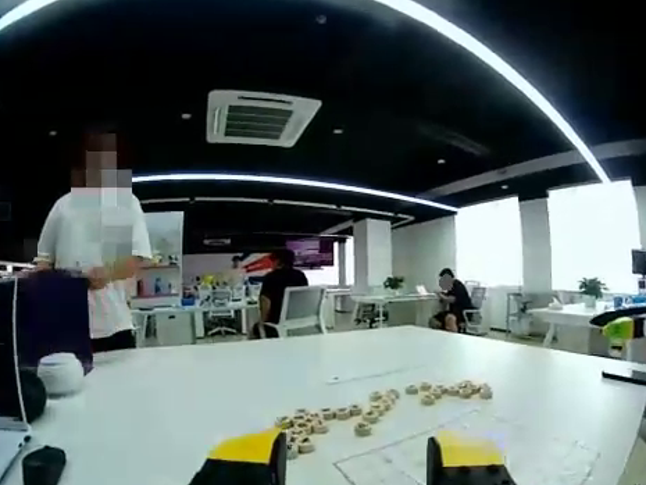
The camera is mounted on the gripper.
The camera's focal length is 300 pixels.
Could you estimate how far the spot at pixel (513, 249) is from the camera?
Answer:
~448.5 centimetres.
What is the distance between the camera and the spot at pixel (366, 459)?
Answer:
~28.8 centimetres.
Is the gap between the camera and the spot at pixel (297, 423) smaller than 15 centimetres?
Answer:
No.
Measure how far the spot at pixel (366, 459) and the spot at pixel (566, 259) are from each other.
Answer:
~500.6 centimetres.
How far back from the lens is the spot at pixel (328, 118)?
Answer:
~298.0 centimetres.
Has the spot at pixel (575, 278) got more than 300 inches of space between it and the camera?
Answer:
No.
